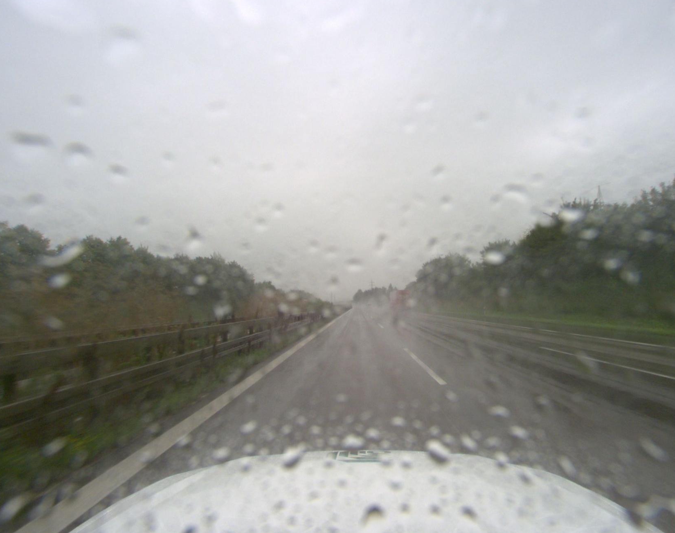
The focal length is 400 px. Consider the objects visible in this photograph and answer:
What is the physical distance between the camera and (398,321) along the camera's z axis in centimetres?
6910

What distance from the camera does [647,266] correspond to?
89.1 ft

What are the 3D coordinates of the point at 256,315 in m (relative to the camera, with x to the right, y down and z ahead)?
(-3.37, 2.07, 16.57)

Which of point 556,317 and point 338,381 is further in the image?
point 556,317

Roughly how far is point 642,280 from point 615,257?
5837mm

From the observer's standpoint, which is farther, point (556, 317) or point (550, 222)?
point (550, 222)

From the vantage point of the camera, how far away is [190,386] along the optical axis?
707cm

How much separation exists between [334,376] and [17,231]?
45014 mm

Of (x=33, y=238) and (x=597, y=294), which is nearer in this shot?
(x=597, y=294)

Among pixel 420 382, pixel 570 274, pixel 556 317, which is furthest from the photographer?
pixel 570 274

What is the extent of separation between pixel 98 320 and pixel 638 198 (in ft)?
109

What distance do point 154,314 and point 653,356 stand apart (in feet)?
42.1

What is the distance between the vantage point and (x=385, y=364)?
9431 millimetres

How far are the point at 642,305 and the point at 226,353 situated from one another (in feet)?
79.9

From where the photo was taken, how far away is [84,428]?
3953 mm

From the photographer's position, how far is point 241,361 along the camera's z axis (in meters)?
9.40

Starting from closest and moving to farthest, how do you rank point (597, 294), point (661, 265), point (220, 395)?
1. point (220, 395)
2. point (661, 265)
3. point (597, 294)

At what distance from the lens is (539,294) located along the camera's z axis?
1566 inches

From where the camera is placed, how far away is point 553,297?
3579cm

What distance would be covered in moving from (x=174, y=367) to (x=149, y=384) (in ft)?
3.02

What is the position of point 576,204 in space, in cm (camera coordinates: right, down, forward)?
(2224, -557, 3656)

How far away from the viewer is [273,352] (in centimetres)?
1269

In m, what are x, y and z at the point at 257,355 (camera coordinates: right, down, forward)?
(-2.25, 2.53, 11.15)
